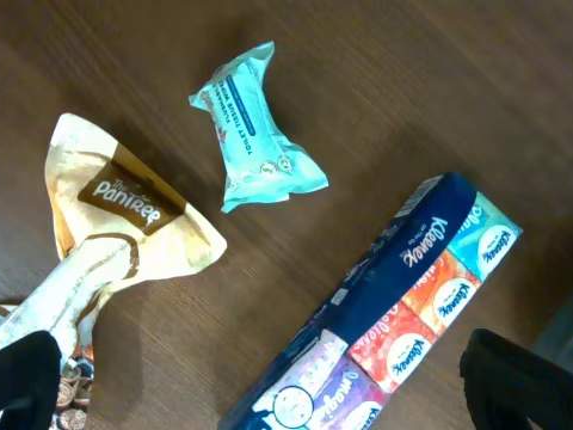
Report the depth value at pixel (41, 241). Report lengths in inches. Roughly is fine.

12

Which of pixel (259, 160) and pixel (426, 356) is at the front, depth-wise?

pixel (259, 160)

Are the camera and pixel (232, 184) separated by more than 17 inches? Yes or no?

No

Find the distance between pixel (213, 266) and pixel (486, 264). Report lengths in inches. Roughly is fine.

8

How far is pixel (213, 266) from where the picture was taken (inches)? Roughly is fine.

12

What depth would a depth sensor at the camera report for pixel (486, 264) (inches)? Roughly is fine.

12

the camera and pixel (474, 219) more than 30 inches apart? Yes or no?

No

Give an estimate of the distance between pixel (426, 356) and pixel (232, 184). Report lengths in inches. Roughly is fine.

9

